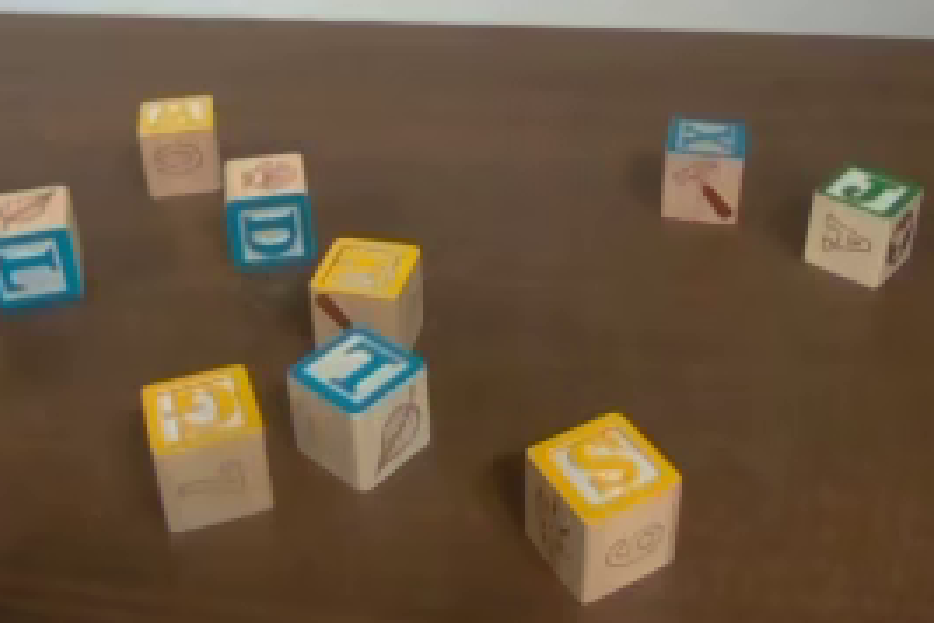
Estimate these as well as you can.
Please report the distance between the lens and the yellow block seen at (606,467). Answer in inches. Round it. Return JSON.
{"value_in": 12}

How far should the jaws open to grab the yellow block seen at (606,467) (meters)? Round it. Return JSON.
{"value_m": 0.03}

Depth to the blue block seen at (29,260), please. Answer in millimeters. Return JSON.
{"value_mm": 409}

